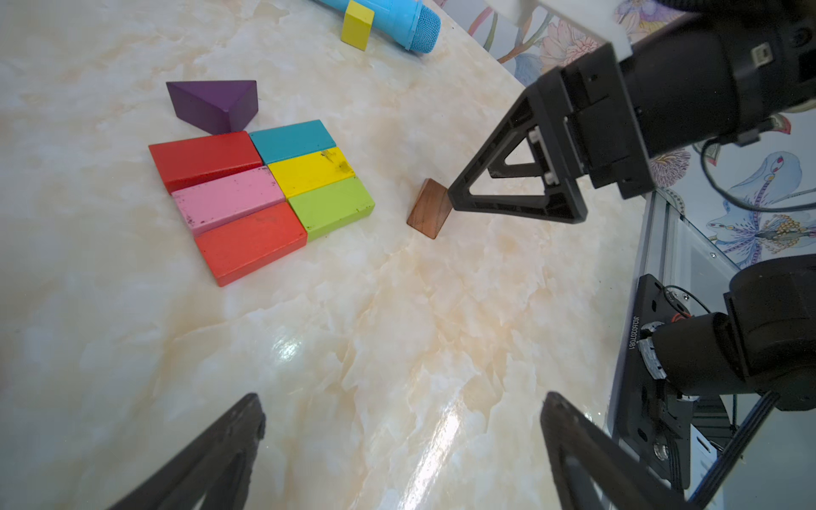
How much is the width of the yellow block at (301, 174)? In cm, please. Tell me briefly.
The width of the yellow block at (301, 174) is 2.9 cm.
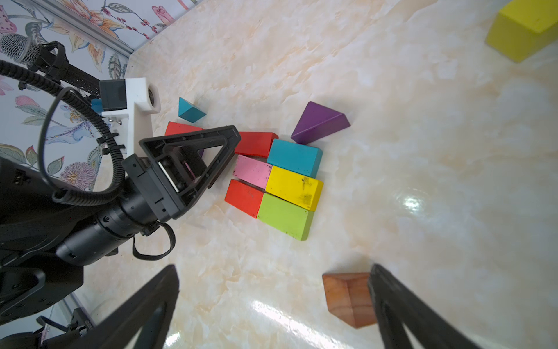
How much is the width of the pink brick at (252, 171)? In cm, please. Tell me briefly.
The width of the pink brick at (252, 171) is 2.9 cm.
